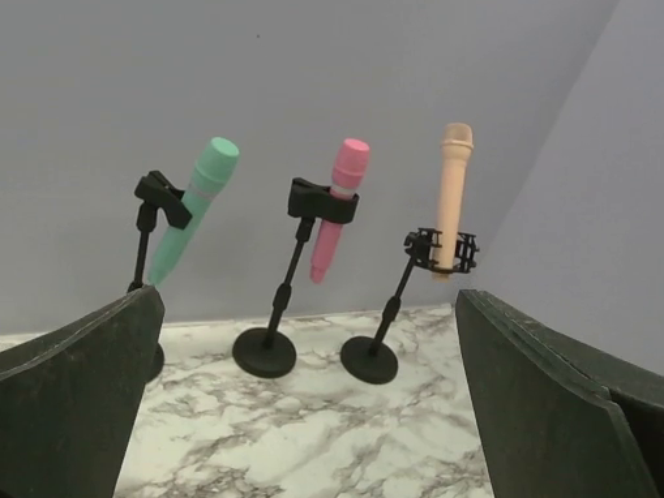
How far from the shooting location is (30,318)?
0.77 m

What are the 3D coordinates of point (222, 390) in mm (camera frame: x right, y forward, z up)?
(-170, 795, -219)

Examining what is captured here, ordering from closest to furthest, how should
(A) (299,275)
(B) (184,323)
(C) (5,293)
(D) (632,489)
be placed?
(D) (632,489) < (C) (5,293) < (B) (184,323) < (A) (299,275)

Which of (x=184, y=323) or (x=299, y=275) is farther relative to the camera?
(x=299, y=275)

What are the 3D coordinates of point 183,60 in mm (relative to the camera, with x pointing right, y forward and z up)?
(-191, 648, 241)

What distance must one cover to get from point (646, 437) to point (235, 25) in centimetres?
68.5

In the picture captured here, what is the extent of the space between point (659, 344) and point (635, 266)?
0.439 feet

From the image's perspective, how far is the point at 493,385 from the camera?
0.12 m

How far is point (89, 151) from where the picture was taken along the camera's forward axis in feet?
2.18

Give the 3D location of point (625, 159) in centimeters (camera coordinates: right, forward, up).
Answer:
(51.6, 88.7, 15.7)

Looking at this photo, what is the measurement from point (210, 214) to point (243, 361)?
247mm

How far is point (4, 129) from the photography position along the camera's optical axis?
1.991ft

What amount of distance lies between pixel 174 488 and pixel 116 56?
53.9 cm

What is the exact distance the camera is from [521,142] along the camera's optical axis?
1.00 m

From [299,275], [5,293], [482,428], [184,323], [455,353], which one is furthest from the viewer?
[455,353]

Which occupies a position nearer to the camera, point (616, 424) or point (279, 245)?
point (616, 424)

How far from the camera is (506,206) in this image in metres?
1.10

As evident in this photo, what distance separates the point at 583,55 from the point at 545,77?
0.293 feet

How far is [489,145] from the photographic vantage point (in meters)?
0.97

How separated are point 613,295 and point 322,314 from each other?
538 mm

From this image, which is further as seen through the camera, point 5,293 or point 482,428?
point 5,293

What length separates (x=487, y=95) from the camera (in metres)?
0.90

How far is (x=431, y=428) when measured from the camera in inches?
33.75
